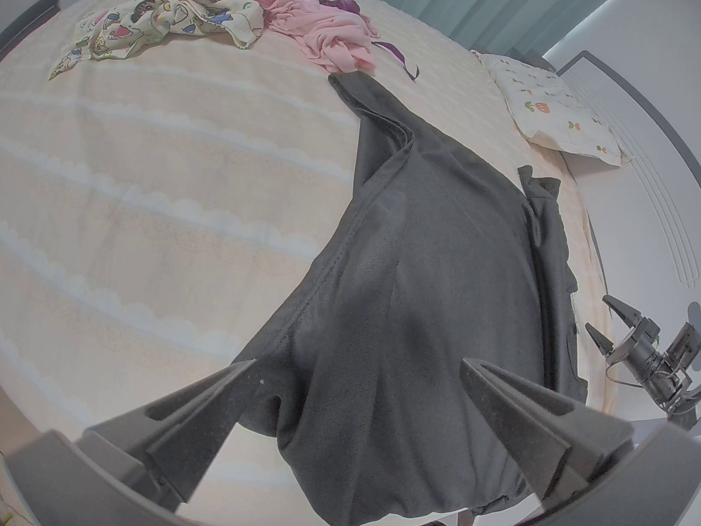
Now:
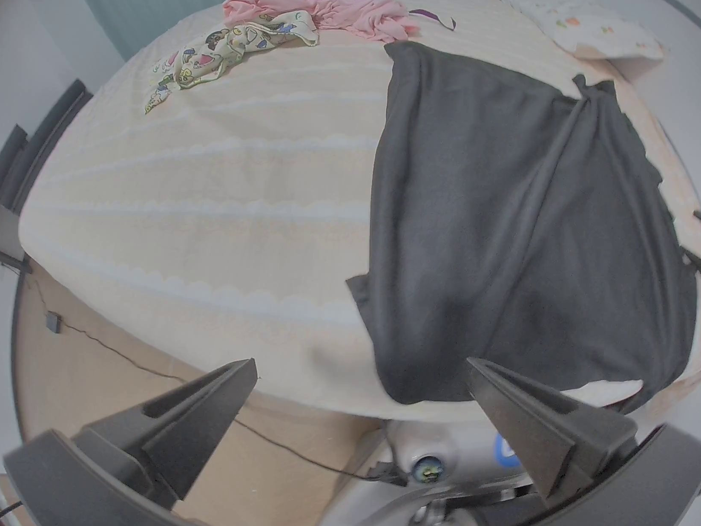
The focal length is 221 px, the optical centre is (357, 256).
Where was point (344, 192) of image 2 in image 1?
[168, 301]
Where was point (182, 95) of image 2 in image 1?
[85, 70]
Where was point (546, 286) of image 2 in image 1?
[396, 444]
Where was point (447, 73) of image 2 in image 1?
[375, 138]
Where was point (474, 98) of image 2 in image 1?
[393, 182]
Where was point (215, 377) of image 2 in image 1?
on the gripper
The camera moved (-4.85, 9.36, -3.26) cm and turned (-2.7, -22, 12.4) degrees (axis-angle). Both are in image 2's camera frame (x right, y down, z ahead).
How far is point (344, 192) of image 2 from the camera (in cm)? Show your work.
Match in image 1: (168, 301)
Lens distortion: too large to triangulate
Depth by eye ≈ 17.8 cm
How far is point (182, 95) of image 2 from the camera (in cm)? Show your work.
Match in image 1: (85, 70)
Lens distortion: too large to triangulate
Depth by eye ≈ 25.9 cm
